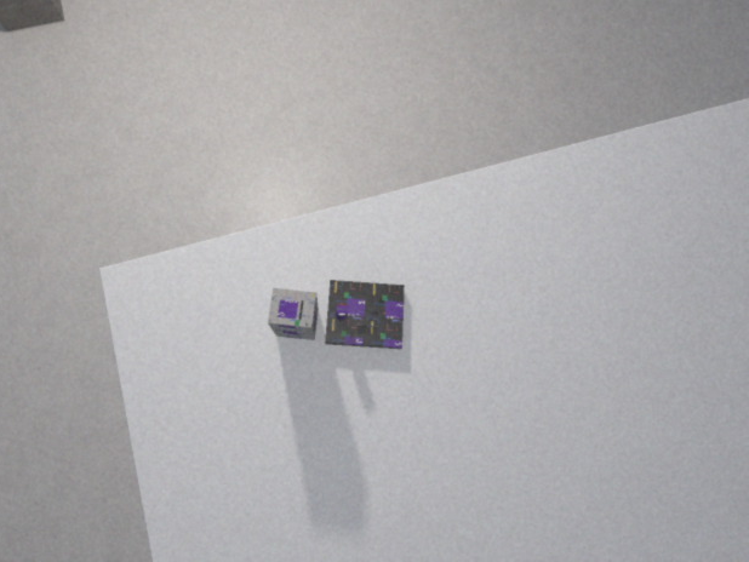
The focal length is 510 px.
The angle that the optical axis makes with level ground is 74 degrees.
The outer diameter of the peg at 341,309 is 1.6 cm.
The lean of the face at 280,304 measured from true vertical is 90 degrees.
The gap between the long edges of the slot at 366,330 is 1.3 cm.
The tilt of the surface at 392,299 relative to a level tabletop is 0 degrees.
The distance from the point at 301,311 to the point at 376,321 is 13.3 cm.
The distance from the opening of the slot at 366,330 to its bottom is 0.5 cm.
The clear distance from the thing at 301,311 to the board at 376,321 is 1.3 cm.
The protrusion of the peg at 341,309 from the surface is 4.2 cm.
